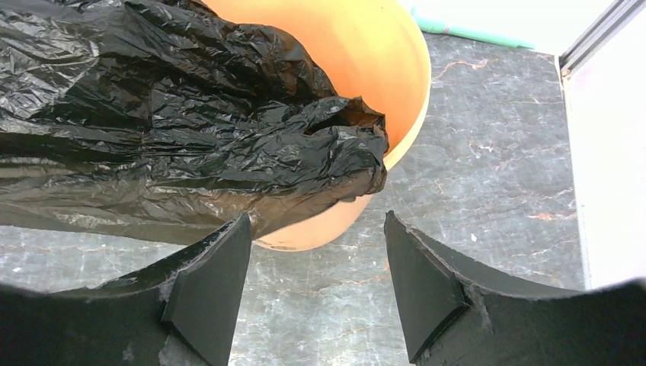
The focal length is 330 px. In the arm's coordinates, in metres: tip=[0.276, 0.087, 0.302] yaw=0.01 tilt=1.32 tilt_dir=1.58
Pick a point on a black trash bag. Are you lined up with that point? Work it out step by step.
Black trash bag: pixel (180, 125)
Spot straight below the gripper: (314, 294)
Offset right in the picture ≈ -0.080 m
Offset up in the picture ≈ 0.065 m
Picture right, in the arm's axes = (cos(yaw), sin(yaw)) = (cos(0.01), sin(0.01)) = (1.000, 0.010)
Picture up, in the arm's axes = (-sin(yaw), cos(yaw)) = (-0.010, 1.000)
Move = offset right · picture right + offset up · picture up = -0.080 · (1.000, 0.010) + 0.065 · (-0.010, 1.000) = (-0.081, 0.064) m
New position = tip + move = (0.276, 0.087) + (-0.081, 0.064) = (0.195, 0.151) m
Length of the move = √((-0.081)² + 0.064²) = 0.103 m
Lined up (within 0.02 m)? 0.103 ≥ 0.02, so no
